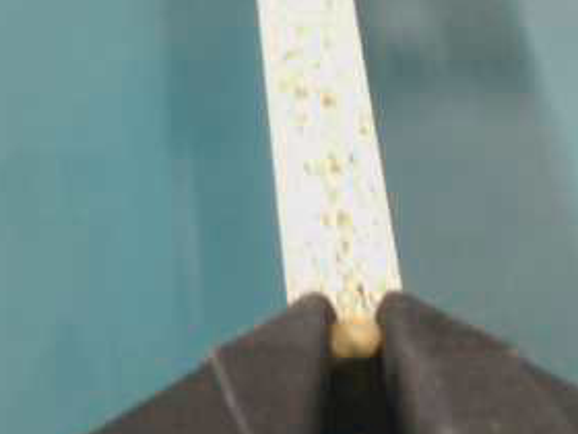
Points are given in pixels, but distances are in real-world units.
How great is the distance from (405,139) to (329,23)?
0.07 meters

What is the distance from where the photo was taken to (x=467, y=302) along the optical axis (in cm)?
20.0

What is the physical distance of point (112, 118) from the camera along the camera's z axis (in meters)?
0.22

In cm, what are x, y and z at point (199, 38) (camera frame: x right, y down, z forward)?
(-1.5, -3.0, 22.9)

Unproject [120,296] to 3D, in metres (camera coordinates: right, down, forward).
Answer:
(-0.026, 0.012, 0.204)

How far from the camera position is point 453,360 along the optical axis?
0.11m

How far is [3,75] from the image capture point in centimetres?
22.8

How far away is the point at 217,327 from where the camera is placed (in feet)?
0.66

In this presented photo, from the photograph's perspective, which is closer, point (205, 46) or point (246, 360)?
point (246, 360)

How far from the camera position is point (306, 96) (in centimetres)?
14.9

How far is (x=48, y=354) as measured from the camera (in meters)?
0.20

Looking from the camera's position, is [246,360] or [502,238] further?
[502,238]

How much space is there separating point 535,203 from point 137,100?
0.07m

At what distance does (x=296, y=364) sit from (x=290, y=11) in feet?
0.18

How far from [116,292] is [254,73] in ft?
0.15

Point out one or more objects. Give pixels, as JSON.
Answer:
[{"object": "rod", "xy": [358, 337]}]

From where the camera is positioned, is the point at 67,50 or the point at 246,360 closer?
the point at 246,360

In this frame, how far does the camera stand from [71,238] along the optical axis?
8.26 inches
